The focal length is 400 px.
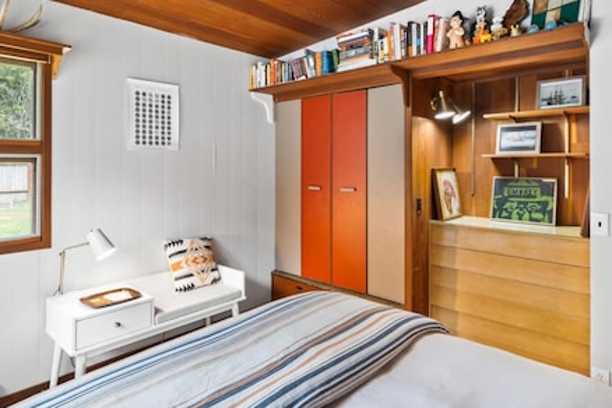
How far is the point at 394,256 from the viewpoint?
265 cm

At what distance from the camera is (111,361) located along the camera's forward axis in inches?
101

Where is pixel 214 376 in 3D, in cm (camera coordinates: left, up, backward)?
(27, -49, -118)

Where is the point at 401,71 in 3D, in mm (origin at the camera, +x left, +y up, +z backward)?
(-593, 832, -2466)

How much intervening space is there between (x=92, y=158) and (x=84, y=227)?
419mm

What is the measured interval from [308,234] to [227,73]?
1.42 m

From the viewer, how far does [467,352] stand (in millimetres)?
1440

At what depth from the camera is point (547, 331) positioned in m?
2.28

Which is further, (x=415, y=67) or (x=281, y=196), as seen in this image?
(x=281, y=196)

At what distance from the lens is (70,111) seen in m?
2.25

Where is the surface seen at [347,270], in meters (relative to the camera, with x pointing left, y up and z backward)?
(-0.29, -0.46, -2.92)

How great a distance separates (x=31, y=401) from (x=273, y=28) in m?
2.46

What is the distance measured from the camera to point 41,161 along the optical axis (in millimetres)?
2176

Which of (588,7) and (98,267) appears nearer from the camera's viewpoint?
(588,7)

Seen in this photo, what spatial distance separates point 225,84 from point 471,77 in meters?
1.79

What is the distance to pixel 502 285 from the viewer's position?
2.43 metres

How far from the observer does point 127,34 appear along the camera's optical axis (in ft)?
8.09

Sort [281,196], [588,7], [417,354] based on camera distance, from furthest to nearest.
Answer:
[281,196], [588,7], [417,354]

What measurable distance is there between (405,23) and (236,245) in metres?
2.05

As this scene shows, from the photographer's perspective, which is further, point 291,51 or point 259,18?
point 291,51

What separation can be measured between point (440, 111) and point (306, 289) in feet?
5.36

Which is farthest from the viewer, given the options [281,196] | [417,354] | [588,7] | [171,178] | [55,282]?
[281,196]

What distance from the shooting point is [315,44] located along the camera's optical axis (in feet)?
10.1
